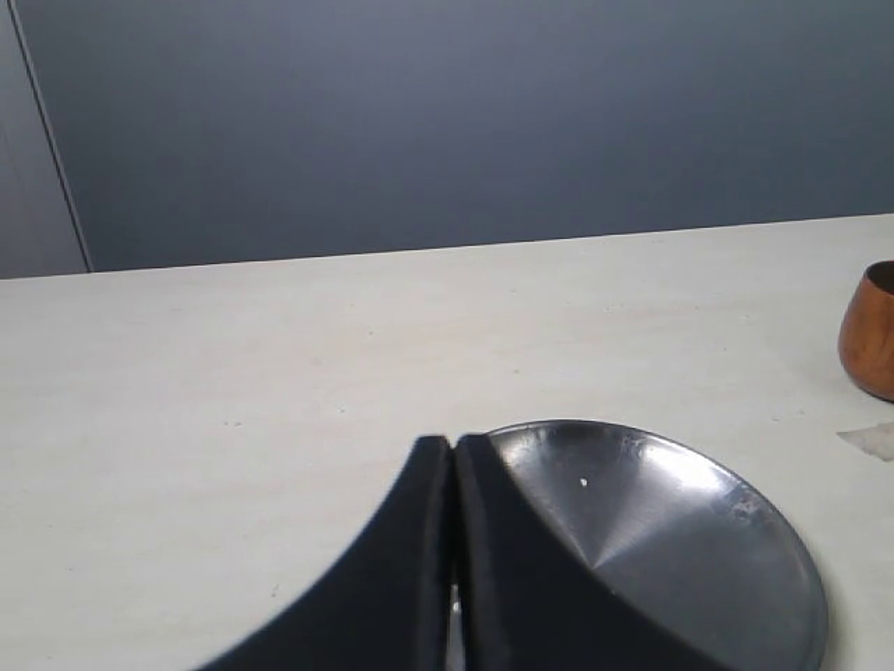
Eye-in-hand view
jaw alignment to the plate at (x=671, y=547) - right 11 centimetres, down 16 centimetres
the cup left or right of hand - right
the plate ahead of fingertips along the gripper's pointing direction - 18 centimetres
